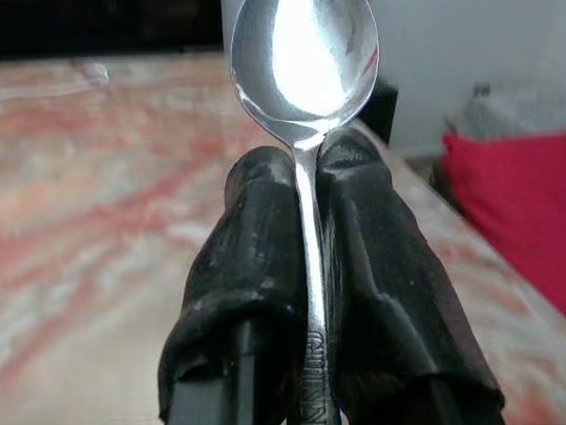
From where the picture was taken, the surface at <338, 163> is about 8.6 centimetres away.
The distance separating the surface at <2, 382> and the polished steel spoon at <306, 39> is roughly 21.9 centimetres.
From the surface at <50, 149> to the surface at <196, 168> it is 15.5 centimetres.
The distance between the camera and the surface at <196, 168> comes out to 40.1 centimetres.
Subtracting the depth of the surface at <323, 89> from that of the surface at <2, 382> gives 10.3 centimetres.
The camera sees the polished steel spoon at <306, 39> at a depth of 11.2 centimetres.
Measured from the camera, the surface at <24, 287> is 26.6 centimetres away.
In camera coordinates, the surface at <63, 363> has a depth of 22.2 centimetres.
